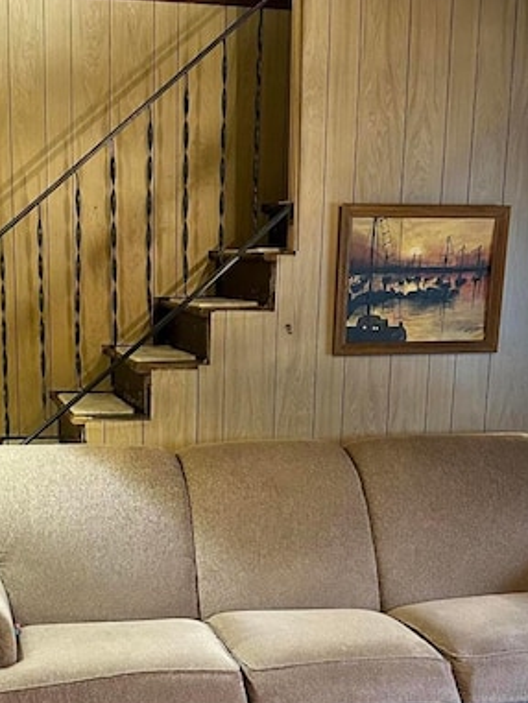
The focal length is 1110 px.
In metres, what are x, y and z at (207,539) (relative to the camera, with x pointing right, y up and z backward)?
(-0.18, -0.59, -3.44)

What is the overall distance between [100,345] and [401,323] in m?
1.25

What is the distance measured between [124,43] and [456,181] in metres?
1.42

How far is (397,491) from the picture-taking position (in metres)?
3.69

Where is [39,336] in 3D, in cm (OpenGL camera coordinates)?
(-90, 6, -446)

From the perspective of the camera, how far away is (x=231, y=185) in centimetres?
466

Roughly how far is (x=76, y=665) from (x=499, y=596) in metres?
1.46

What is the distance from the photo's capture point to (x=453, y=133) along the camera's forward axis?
13.4 ft

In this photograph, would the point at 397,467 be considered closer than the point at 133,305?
Yes

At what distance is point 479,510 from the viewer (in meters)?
3.72

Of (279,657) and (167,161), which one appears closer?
(279,657)

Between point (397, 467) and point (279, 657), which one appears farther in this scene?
point (397, 467)

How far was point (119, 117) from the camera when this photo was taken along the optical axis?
4519 mm

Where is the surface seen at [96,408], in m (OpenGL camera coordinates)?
(-0.61, -0.21, -4.02)

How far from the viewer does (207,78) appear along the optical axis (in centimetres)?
459

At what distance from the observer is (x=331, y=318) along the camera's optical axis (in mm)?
3966

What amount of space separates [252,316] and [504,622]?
4.44ft

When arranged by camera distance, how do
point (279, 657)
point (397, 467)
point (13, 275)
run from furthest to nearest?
point (13, 275), point (397, 467), point (279, 657)

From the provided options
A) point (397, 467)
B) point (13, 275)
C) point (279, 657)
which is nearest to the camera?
point (279, 657)

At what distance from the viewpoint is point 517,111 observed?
4.14m

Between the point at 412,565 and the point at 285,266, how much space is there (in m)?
1.11

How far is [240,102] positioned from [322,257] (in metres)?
1.03

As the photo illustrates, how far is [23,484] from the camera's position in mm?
3353
